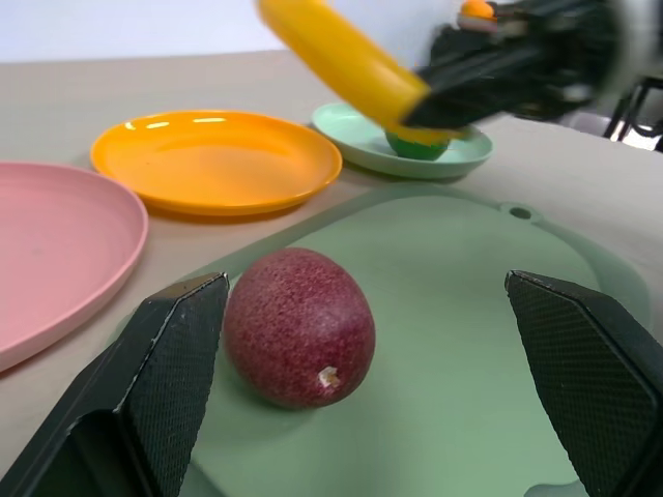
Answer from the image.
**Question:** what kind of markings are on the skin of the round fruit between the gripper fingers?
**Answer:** small pale speckles

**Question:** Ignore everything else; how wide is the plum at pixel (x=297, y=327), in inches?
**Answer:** About 2.4 inches

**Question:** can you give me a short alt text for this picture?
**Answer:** a round fruit sits on a green board between two black gripper fingers, with colourful plates and another robot gripper behind it.

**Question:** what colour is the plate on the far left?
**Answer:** the plate on the far left is pink.

